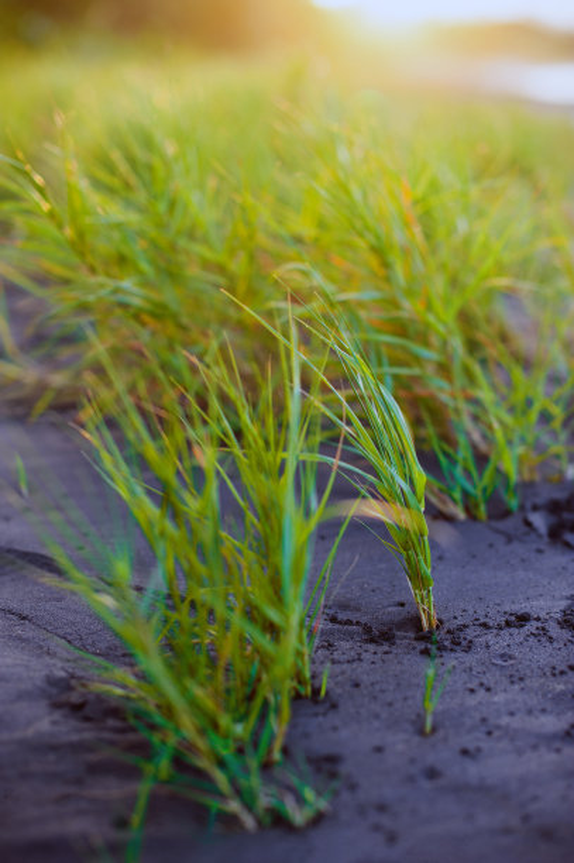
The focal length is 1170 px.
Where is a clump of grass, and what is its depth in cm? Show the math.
Pixel: (213, 583)
Endpoints: (200, 363), (222, 811)
Size in the image = sqrt((222 - 200)^2 + (811 - 363)^2) = 449 px
Real size ≈ 29.0 cm
Distance from the camera = focal length * real size / size in the image = 1170 * 29.0 / 449 = 75.6 cm
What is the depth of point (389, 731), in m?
0.767
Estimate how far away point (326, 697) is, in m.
0.797
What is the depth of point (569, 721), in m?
0.776
